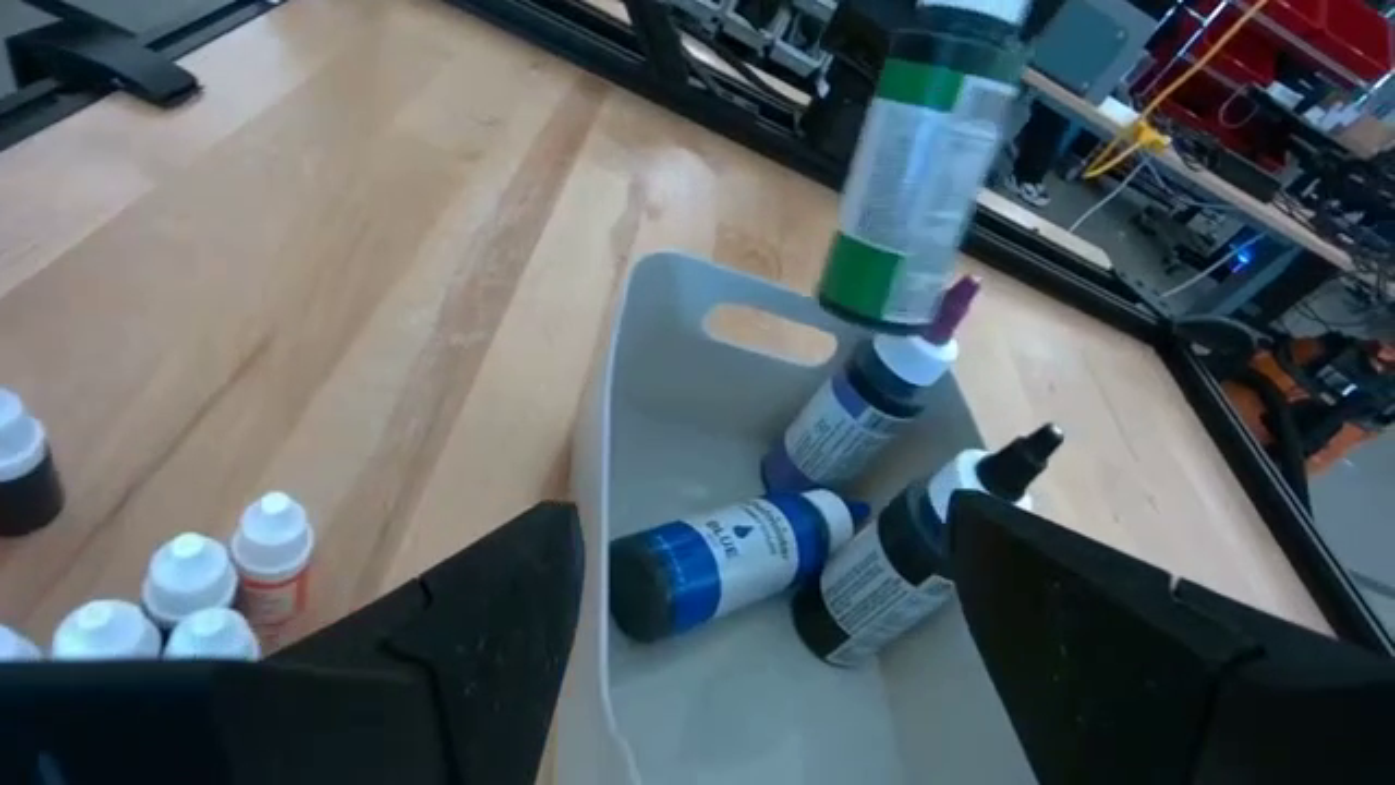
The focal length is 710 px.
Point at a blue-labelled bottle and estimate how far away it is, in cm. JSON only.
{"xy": [720, 559], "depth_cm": 22.7}
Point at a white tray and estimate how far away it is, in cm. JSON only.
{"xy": [709, 707], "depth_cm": 22.9}
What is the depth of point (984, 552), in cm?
9.5
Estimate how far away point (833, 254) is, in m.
0.20
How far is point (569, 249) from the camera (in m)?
0.36
